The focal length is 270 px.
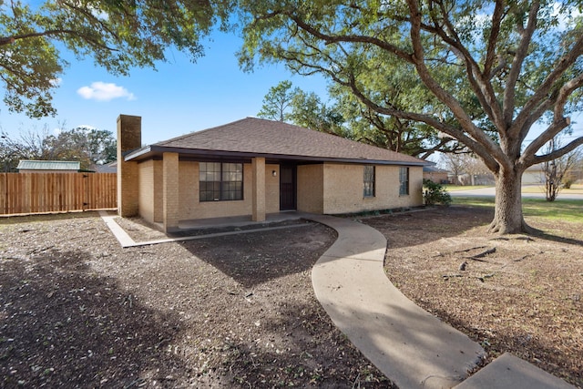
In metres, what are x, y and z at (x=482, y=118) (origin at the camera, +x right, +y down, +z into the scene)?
(14.75, -5.85, 20.56)

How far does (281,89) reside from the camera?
3206 cm

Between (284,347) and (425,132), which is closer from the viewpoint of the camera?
(284,347)

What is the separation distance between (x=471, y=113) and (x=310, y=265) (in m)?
20.0

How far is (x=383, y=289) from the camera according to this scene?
14.0ft

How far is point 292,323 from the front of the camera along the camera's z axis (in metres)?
3.31

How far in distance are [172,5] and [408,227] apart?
10335 millimetres

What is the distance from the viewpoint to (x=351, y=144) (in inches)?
599

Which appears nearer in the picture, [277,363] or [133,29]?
[277,363]

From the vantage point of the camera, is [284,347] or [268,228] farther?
[268,228]

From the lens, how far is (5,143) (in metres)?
24.7

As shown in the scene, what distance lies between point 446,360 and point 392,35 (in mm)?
10624

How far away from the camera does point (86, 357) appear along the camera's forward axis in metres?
2.68

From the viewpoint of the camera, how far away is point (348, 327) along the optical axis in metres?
3.17

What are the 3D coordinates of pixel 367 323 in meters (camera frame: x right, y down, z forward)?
(0.93, 1.58, 3.25)

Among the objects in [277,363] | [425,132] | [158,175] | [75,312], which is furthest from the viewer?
[425,132]

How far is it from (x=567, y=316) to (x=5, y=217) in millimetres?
17877

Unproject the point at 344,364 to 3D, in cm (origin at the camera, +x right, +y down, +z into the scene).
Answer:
(52, 165, 258)

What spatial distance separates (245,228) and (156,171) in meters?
4.02

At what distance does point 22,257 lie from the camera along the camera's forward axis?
19.7ft

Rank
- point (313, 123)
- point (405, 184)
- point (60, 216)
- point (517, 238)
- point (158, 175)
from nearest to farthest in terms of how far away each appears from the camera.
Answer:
point (517, 238), point (158, 175), point (60, 216), point (405, 184), point (313, 123)

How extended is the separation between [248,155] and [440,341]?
24.4ft

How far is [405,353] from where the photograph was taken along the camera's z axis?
268 centimetres
